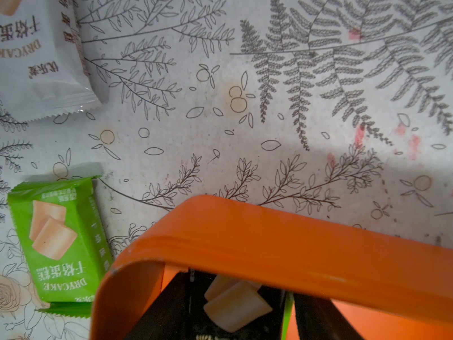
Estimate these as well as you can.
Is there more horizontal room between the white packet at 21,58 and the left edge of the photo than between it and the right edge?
no

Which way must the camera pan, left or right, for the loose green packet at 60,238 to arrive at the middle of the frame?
left

